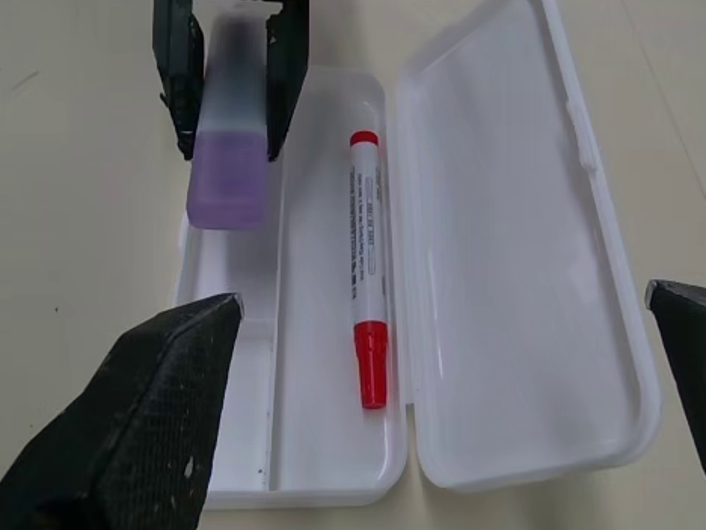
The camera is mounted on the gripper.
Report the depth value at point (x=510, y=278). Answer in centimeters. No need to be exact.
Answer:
21 cm
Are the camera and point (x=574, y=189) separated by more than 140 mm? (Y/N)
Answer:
Y
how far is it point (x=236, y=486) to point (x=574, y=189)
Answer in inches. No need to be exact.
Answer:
6 in
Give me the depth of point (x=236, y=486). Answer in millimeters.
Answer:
216 mm
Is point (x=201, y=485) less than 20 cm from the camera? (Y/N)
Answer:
Y
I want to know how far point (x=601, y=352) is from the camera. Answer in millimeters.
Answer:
170 mm
